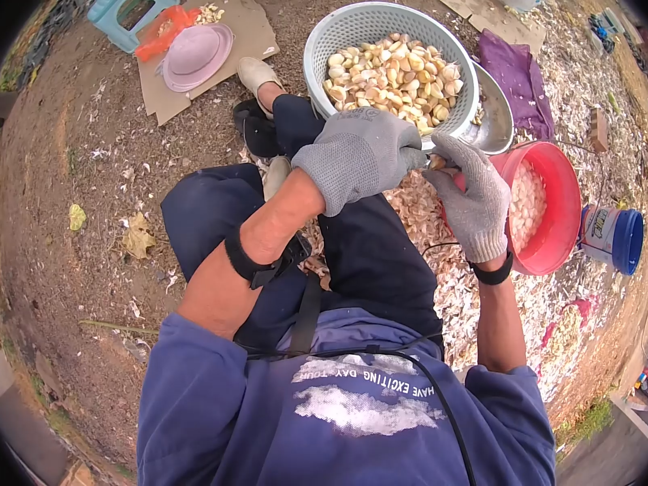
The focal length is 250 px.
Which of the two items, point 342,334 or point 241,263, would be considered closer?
point 241,263

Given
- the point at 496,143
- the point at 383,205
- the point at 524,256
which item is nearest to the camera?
the point at 383,205

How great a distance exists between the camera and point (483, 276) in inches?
10.61

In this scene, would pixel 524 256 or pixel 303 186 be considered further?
pixel 524 256

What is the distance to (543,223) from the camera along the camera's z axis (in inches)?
20.08

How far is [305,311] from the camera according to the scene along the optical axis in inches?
15.21

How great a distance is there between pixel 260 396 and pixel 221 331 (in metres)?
0.09

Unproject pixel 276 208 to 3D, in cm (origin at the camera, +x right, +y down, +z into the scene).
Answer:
(-4.2, -3.0, 21.6)

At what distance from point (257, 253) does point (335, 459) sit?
193 mm

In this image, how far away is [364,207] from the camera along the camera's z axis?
1.268 ft

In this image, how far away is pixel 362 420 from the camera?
192mm

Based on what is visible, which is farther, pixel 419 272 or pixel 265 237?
pixel 419 272

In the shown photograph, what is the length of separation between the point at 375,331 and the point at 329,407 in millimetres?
190

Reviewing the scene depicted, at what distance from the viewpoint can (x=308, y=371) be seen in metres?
0.25

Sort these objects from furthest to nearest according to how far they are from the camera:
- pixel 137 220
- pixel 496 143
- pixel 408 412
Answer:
1. pixel 137 220
2. pixel 496 143
3. pixel 408 412

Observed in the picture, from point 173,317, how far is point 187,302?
0.03 m

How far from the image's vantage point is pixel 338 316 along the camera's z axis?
15.20 inches

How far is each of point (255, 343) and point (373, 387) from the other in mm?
203

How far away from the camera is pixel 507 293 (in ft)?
0.86

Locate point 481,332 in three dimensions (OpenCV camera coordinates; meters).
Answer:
(0.240, 0.136, 0.307)

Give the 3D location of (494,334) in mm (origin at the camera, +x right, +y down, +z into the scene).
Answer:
(243, 131, 278)

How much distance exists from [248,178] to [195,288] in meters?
0.31

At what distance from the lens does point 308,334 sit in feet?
1.20
